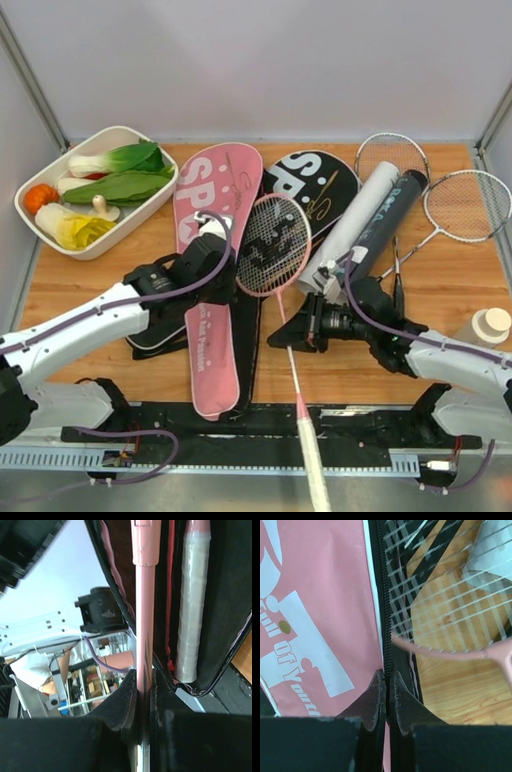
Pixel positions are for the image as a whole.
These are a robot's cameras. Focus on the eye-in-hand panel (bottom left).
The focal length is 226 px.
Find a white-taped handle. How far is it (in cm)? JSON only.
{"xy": [190, 625], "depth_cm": 22.0}
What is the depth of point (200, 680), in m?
0.256
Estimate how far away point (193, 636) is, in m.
0.226
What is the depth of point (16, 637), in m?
0.431
